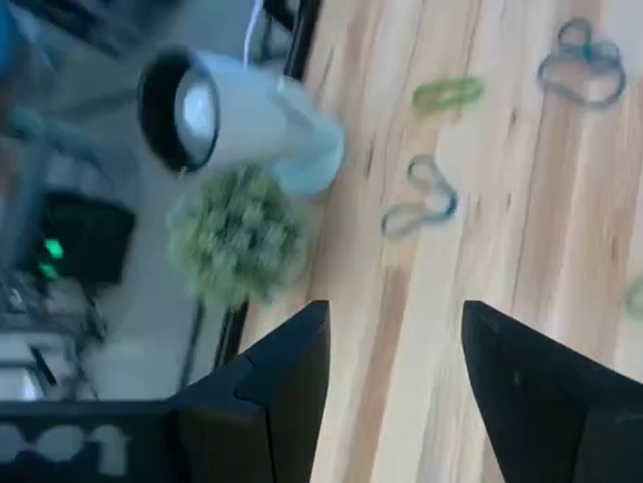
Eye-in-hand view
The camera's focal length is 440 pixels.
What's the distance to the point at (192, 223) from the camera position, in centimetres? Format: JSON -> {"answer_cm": 43.4}
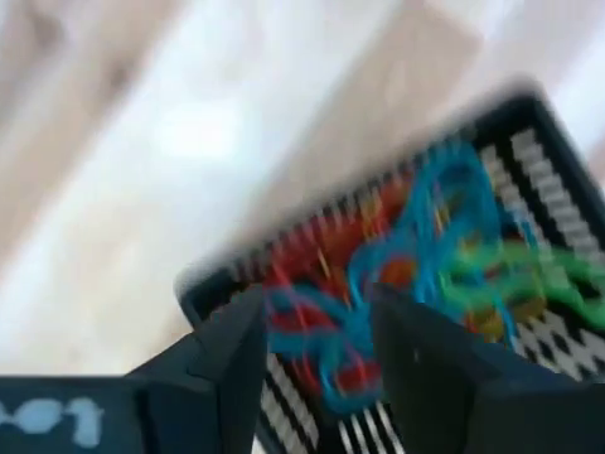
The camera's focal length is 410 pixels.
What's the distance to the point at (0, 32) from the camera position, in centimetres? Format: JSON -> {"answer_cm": 20.5}
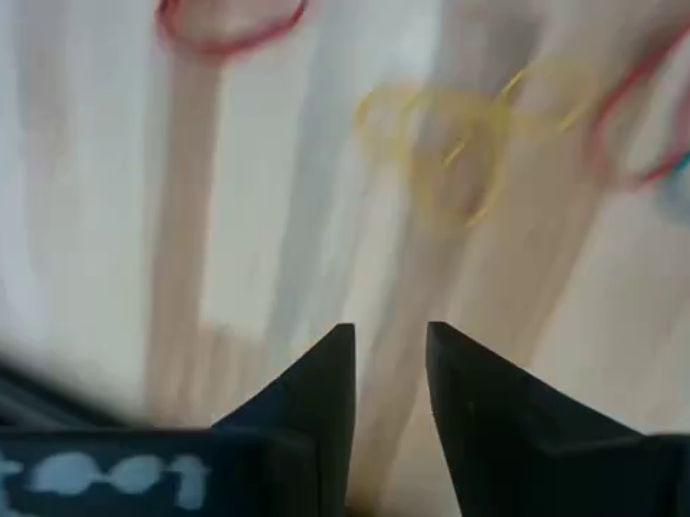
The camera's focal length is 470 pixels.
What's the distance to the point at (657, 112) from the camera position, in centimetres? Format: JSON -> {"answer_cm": 16.4}
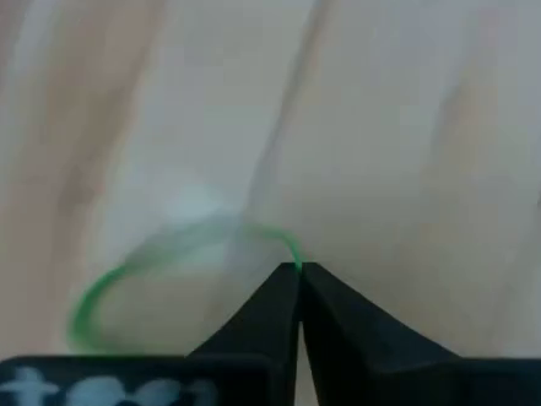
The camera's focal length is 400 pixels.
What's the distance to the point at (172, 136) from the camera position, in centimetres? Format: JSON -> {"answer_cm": 11.4}
